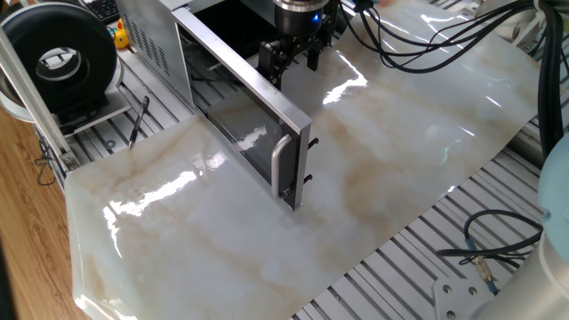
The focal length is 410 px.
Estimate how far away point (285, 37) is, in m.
0.64
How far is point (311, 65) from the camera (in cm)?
75.6
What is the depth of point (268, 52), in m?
0.64
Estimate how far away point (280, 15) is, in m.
0.62
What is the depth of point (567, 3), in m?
0.35
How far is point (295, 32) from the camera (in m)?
0.62
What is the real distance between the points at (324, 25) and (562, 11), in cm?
39.0
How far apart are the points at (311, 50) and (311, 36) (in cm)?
6.7
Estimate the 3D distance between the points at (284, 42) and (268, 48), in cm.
2.9
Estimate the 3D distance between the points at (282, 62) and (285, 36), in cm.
4.8
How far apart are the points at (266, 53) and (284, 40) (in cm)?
3.6
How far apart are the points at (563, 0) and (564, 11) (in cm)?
1.2
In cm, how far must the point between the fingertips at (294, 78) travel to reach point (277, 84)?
5.1
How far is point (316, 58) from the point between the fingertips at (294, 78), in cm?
5.2
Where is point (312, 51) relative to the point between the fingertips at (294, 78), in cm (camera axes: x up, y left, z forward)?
4.7, -3.1, -1.1
